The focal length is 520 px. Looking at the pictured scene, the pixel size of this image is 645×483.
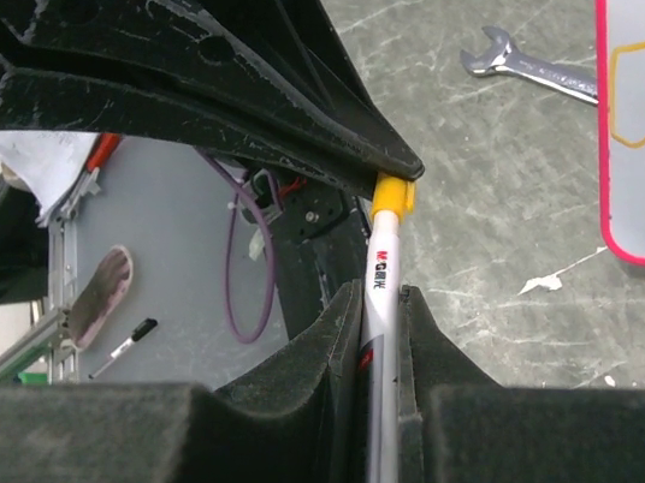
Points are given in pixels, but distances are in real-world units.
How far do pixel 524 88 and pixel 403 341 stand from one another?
39.7 centimetres

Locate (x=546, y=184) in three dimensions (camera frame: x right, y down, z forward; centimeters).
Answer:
(17.8, -4.5, 39.4)

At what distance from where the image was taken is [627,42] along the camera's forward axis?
0.910ft

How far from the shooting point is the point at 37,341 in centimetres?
82.7

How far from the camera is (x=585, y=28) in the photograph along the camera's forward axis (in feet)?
1.32

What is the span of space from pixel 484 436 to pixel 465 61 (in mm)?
490

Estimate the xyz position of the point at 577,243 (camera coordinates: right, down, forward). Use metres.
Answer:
(0.190, 0.002, 0.366)

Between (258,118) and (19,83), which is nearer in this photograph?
(19,83)

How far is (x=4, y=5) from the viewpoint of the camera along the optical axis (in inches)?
4.60

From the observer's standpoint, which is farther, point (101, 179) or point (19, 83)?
point (101, 179)

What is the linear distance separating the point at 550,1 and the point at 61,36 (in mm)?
436

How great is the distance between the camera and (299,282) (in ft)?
1.76

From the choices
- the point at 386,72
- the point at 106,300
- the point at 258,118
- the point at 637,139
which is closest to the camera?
the point at 258,118

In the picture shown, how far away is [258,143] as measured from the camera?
0.17 meters

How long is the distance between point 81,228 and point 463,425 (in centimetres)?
93.6

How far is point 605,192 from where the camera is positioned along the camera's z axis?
0.31 meters

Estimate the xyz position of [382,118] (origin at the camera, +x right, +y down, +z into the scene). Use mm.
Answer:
(22, -45, 187)

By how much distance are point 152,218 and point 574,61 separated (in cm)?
57.5

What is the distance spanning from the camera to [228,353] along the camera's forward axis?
583 mm

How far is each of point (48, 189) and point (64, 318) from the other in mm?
264

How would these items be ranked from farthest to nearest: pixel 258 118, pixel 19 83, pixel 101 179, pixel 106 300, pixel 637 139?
1. pixel 101 179
2. pixel 106 300
3. pixel 637 139
4. pixel 258 118
5. pixel 19 83

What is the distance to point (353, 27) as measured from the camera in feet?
1.95

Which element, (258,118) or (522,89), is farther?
(522,89)
